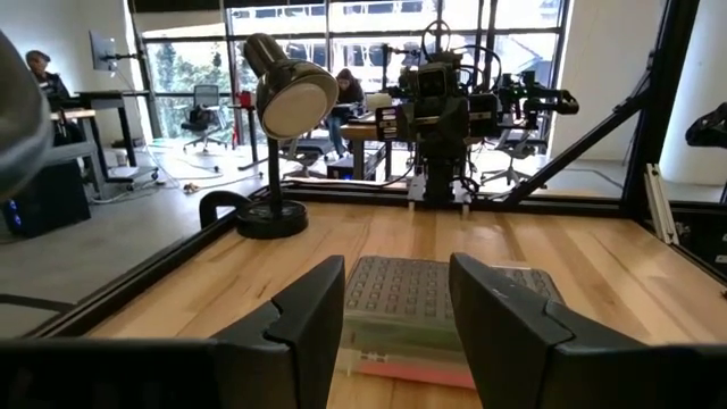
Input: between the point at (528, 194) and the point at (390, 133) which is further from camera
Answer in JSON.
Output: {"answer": "point at (528, 194)"}
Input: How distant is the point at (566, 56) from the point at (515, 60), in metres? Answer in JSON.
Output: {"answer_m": 0.50}
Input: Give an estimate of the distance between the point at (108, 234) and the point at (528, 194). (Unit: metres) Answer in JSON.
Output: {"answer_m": 3.06}
